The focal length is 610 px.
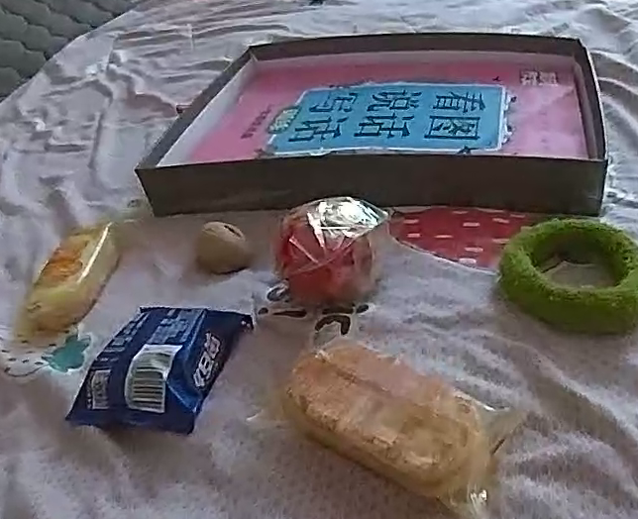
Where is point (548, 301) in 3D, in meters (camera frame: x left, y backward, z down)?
(-0.099, -0.251, 0.016)

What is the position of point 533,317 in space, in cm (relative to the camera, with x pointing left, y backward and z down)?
(-9.7, -26.4, 2.4)

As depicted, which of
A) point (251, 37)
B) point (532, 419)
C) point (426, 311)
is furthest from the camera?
point (251, 37)

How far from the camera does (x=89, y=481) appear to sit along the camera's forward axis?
24.1 centimetres

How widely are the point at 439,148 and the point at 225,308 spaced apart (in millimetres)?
190

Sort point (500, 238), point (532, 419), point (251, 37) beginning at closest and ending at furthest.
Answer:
point (532, 419), point (500, 238), point (251, 37)

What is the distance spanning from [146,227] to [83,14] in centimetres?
80.8

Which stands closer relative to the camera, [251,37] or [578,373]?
[578,373]

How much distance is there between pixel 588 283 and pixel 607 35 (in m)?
0.390

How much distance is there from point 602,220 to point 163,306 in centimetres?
25.8

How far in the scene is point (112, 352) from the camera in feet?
0.925

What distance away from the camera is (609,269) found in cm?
28.6

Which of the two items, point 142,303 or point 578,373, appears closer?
point 578,373

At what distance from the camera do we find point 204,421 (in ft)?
0.836

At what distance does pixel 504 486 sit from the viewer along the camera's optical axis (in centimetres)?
20.0

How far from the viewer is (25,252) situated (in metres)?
0.427

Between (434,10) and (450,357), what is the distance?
0.520 m

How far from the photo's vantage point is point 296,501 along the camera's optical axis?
0.212 m

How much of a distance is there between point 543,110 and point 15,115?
600 mm

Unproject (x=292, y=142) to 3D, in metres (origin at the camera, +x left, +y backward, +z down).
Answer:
(0.021, -0.461, -0.090)

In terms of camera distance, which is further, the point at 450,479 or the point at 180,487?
the point at 180,487

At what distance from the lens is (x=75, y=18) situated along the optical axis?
0.991 metres

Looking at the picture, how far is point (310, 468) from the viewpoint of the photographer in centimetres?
22.2
